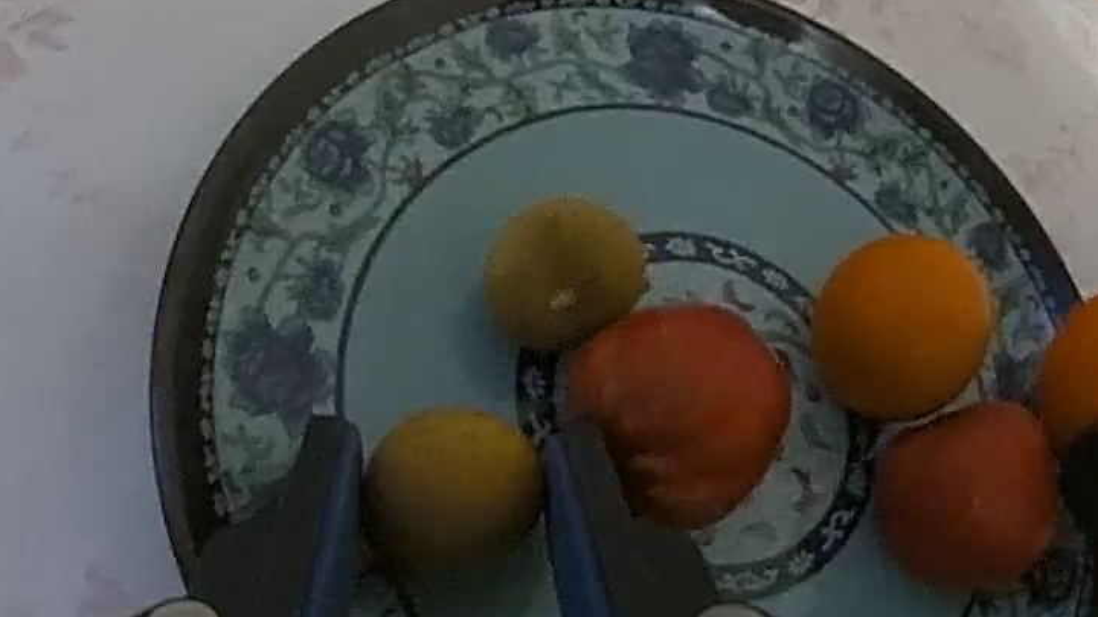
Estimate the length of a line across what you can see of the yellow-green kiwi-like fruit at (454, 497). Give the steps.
Actual size: about 2.1 cm
Edges: (437, 407), (468, 564)
Size in pixels = sqrt((468 - 437)^2 + (564 - 407)^2) = 160 px
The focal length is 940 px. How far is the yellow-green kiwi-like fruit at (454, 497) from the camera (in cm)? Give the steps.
Depth = focal length * actual size / size in pixels = 940 * 2.1 / 160 = 12.3 cm
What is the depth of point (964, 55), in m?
0.233
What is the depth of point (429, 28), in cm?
17.0
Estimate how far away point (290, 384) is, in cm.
13.5
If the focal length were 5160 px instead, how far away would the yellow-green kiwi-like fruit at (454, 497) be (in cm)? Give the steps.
Depth = focal length * actual size / size in pixels = 5160 * 2.1 / 160 = 67.7 cm
